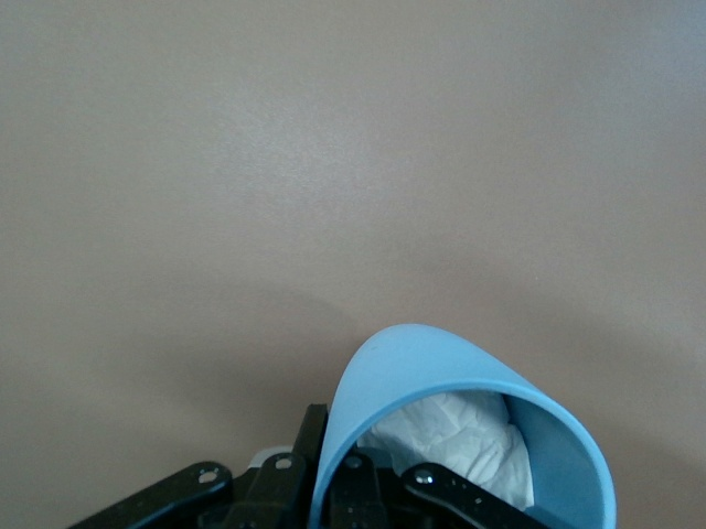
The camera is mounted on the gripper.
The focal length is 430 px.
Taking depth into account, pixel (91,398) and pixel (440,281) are 210 millimeters apart.
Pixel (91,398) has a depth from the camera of 237 millimeters.
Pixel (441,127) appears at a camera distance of 256 millimeters.
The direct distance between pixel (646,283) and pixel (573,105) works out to 122 millimeters.
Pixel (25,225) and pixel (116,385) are 101 millimeters apart.
